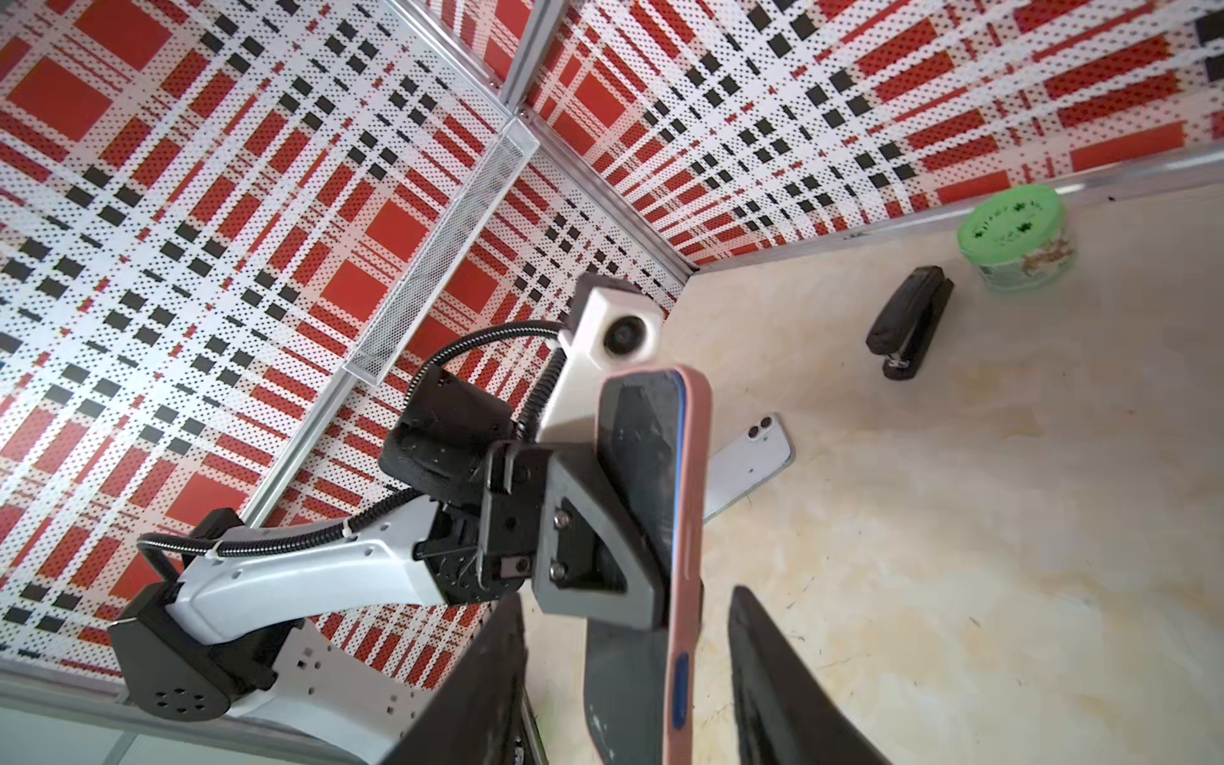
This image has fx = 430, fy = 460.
distant one of the black stapler, the silver phone - The silver phone
the black stapler real width - 5.3cm
